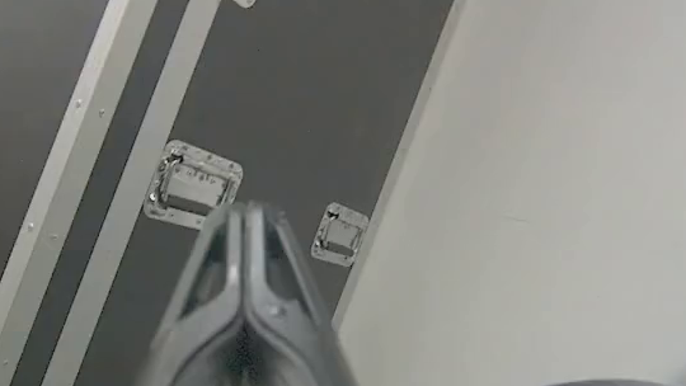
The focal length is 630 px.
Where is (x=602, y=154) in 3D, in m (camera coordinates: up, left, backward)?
(0.064, -0.430, -1.104)

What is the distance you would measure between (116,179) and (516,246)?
724mm

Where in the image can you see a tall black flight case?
[53,61]

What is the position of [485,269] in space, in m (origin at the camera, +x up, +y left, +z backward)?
(-0.140, -0.252, -1.165)

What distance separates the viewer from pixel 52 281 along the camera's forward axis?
2.270 feet

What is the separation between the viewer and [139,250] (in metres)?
0.775

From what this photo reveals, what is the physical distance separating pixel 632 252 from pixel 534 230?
0.511 feet

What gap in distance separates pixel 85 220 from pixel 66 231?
0.087 feet

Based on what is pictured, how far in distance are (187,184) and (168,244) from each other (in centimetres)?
8.4

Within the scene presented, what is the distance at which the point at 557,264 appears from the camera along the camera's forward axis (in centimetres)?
110.6

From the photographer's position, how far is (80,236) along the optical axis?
0.706 m

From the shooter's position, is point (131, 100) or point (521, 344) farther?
point (521, 344)

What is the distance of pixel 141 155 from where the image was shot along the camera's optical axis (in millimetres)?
744

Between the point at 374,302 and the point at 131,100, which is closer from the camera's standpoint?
the point at 131,100

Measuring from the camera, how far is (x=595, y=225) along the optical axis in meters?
1.092

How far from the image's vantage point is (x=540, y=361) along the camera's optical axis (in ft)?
3.537

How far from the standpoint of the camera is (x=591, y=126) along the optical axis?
1.116 meters
